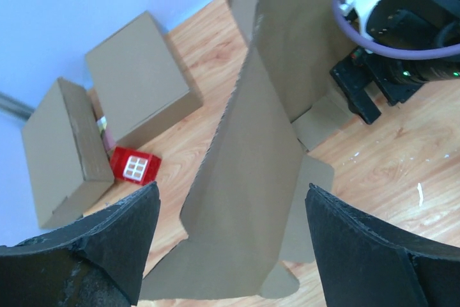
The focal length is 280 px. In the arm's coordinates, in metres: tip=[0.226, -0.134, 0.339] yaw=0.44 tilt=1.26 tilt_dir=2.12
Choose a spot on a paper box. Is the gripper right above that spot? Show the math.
Paper box: at (243, 215)
Going straight down, the gripper lands at: (297, 233)
Offset right in the image ≈ -0.038 m
Offset up in the image ≈ 0.007 m
Image right, in the arm's axes = (cos(yaw), sin(yaw)) = (cos(0.44), sin(0.44)) = (0.905, 0.426)
Image up, in the arm's axes = (-sin(yaw), cos(yaw)) = (-0.426, 0.905)
Move = offset right * image right + offset up * image up = -0.038 * (0.905, 0.426) + 0.007 * (-0.426, 0.905) = (-0.037, -0.010) m
Goal = tip + move = (0.226, -0.134) + (-0.037, -0.010) = (0.189, -0.144) m
Distance to move = sqrt((-0.037)^2 + (-0.010)^2) = 0.038 m
Lined up (within 0.02 m)? 0.038 >= 0.02, so no
